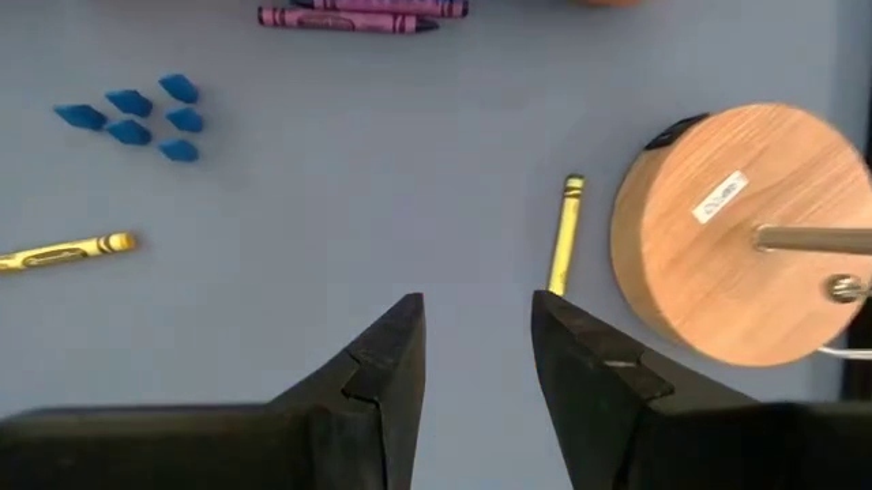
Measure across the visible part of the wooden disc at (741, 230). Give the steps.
Real size ~ 13.3 cm
Endpoints: (741, 106), (741, 364)
Size in the image = 364 - 106 = 258 px
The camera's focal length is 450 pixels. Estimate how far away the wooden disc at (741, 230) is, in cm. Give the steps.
Distance from the camera = focal length * real size / size in the image = 450 * 13.3 / 258 = 23.2 cm
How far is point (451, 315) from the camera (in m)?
0.24
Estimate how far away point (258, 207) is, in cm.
22.9
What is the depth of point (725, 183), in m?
0.23
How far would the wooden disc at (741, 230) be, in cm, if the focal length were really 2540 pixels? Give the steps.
Distance from the camera = focal length * real size / size in the image = 2540 * 13.3 / 258 = 130.9 cm
